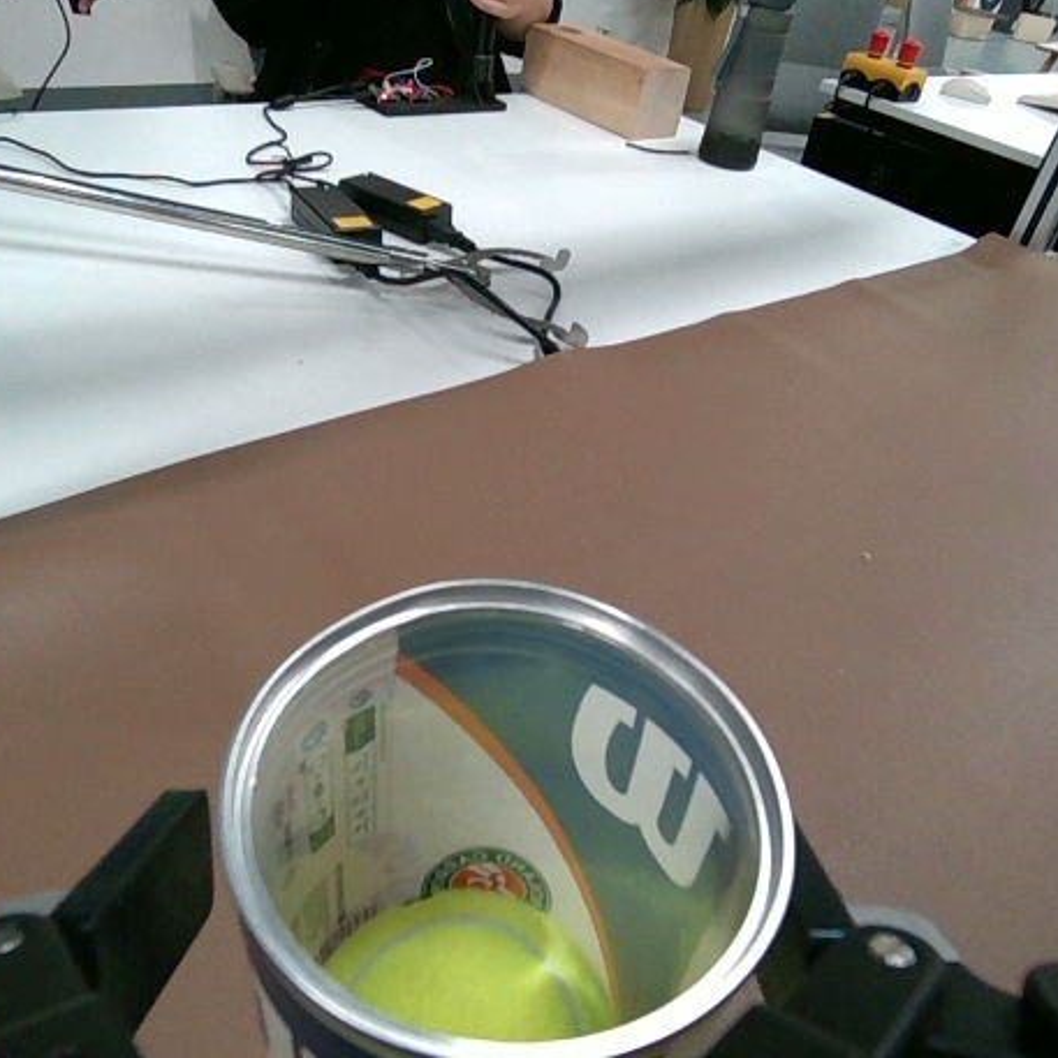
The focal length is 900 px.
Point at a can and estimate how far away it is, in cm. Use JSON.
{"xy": [503, 735], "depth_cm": 16.7}
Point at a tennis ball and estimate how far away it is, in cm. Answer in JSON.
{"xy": [471, 964], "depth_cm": 16.8}
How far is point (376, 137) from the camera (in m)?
1.031
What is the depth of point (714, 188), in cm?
107.7
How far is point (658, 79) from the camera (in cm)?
117.7
